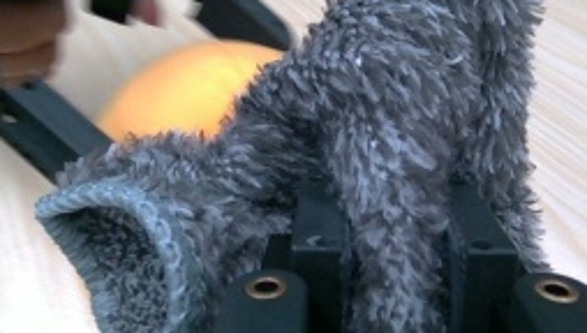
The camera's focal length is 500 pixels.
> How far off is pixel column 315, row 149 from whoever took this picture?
94 mm
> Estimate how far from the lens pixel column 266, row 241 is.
91 mm
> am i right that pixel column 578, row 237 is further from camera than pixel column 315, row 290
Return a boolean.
true
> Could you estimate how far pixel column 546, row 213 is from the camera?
227 mm
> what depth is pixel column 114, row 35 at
328 mm
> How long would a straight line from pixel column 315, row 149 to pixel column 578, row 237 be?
181 mm
